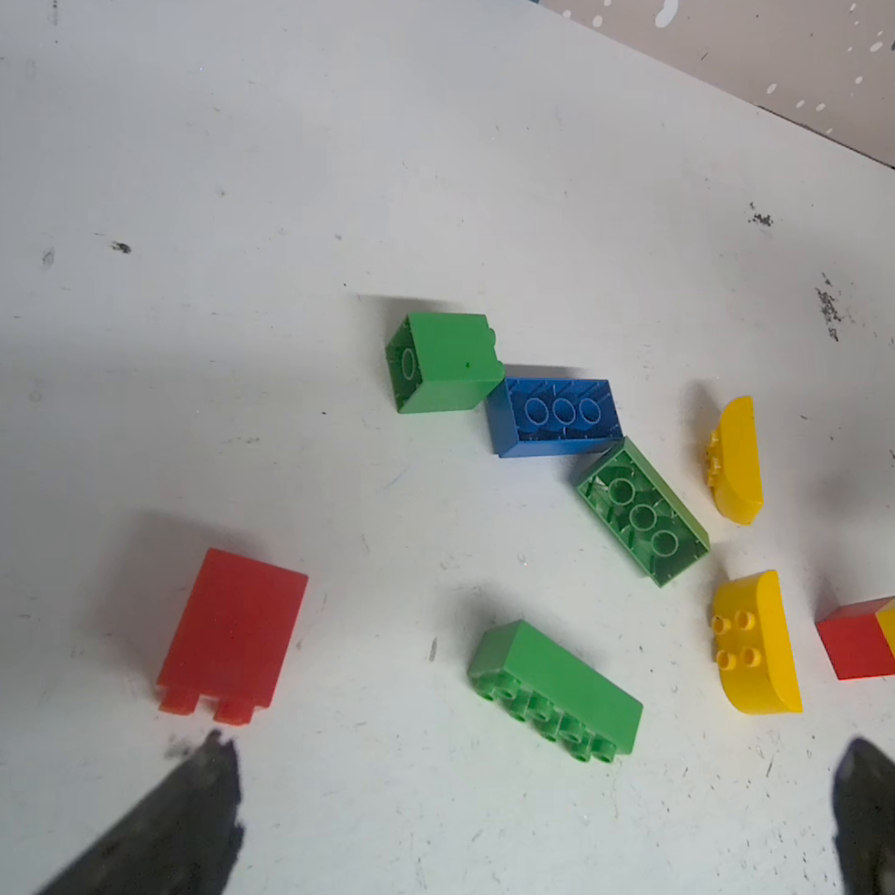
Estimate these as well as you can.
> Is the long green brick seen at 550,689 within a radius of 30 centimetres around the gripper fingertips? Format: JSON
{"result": true}
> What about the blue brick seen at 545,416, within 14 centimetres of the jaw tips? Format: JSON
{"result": false}
